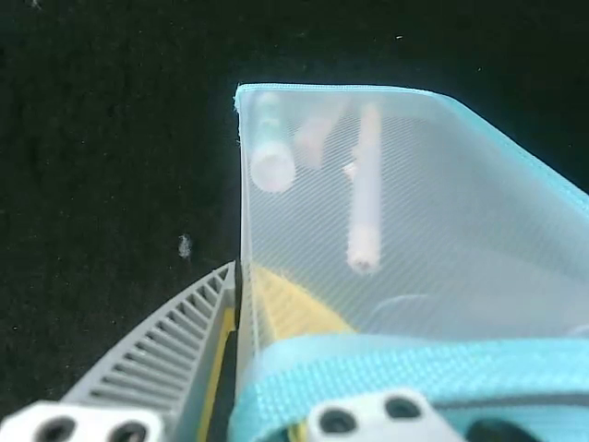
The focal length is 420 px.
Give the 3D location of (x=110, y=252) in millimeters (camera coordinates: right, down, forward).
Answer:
(-106, 18, 240)

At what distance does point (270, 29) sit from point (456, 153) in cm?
13.7

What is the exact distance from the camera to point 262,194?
7.78 inches

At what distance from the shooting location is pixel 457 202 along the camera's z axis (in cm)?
19.2

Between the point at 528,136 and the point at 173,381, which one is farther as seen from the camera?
the point at 528,136

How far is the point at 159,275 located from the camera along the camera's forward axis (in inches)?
9.42

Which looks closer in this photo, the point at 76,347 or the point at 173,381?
the point at 173,381

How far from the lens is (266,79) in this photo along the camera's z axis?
10.01 inches

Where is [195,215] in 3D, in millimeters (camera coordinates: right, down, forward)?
(-58, -3, 244)

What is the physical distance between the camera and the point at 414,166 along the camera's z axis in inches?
8.04

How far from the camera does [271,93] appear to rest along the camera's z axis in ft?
0.80

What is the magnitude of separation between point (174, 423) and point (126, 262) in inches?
7.57

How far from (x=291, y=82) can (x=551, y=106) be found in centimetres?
16.0

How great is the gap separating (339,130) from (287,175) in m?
0.04

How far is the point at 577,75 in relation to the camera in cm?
26.4

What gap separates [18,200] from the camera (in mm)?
240

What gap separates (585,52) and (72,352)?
0.36 metres

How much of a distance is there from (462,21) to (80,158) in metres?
0.25

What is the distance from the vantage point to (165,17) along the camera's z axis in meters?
0.26

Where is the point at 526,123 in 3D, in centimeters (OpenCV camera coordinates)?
(14.1, -5.9, 25.9)
